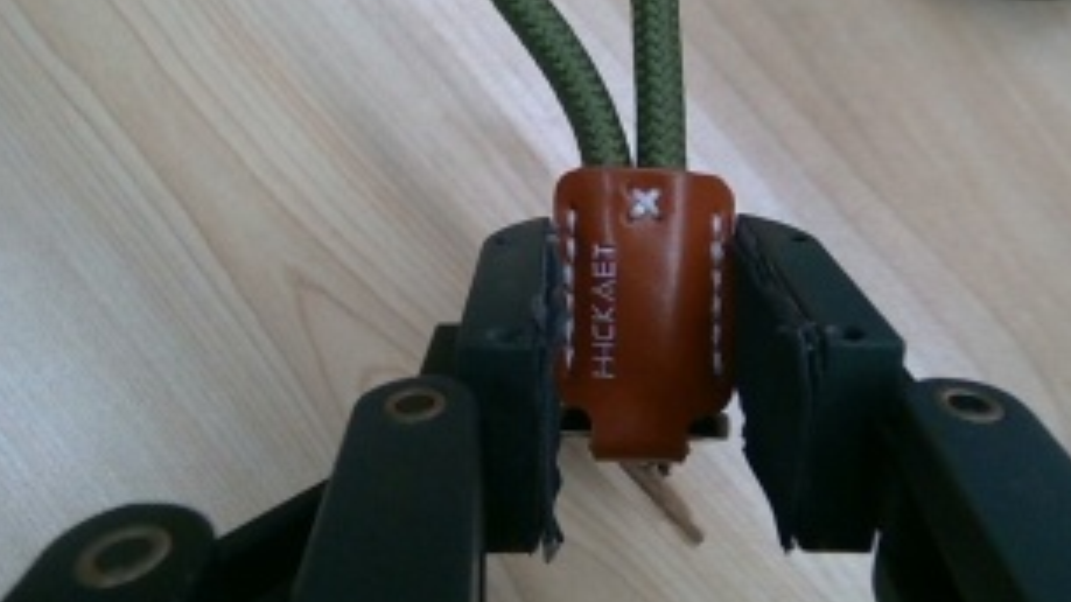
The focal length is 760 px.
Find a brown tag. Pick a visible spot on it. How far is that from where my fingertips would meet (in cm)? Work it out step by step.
Where the fingertips would meet: at (640, 281), depth ≈ 11.2 cm
Brown tag: at (645, 218), depth ≈ 9.6 cm
Ahead = object depth - fingertip depth = 9.6 - 11.2 = -1.6 cm
Right of the fingertips ≈ -0.1 cm
Down from the fingertips ≈ -0.9 cm
Distance = √(ahead² + right² + down²) = √((-1.6)² + (-0.1)² + (-0.9)²) = 1.8 cm
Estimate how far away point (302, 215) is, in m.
0.193
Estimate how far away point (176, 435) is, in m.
0.183
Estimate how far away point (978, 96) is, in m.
0.215
